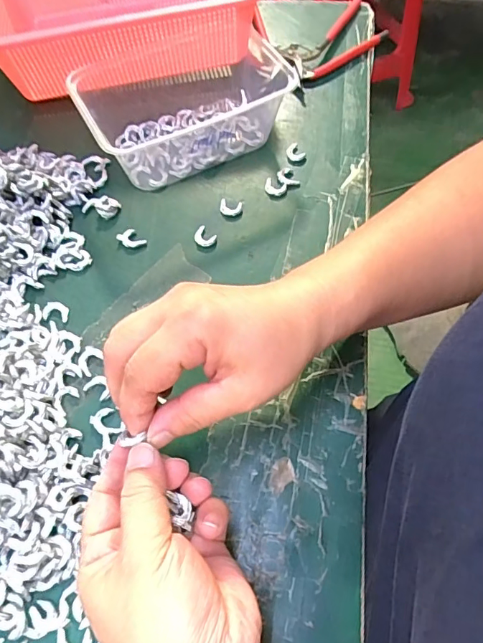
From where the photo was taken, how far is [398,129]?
5.028 ft

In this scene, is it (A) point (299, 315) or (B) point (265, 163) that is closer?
(A) point (299, 315)

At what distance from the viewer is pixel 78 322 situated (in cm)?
33.7

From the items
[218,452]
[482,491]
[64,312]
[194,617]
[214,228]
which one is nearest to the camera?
[482,491]

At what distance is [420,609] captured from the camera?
0.575 feet

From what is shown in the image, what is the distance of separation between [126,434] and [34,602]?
0.11 metres

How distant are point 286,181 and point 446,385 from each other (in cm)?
25.1

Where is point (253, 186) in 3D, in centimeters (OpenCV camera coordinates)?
(1.0, -11.1, 39.7)

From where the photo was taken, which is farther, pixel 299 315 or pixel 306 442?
pixel 306 442

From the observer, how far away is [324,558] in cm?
25.5

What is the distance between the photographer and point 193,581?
189 mm

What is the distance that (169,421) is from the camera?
231 millimetres

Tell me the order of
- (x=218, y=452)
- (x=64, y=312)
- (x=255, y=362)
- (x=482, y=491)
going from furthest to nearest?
(x=64, y=312), (x=218, y=452), (x=255, y=362), (x=482, y=491)

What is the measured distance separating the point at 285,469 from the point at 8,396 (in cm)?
17.3

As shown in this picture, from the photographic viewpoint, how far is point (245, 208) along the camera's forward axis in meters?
0.39

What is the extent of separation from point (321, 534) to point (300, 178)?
0.902ft

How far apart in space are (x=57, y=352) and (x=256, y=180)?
0.685 ft

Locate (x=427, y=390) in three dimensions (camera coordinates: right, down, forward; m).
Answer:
(0.081, 0.030, 0.208)

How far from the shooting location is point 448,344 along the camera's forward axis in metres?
0.21

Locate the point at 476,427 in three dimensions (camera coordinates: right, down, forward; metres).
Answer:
(0.085, 0.039, 0.173)

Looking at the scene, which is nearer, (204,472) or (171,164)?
(204,472)

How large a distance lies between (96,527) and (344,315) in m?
0.16

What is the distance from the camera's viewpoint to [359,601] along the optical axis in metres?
0.24
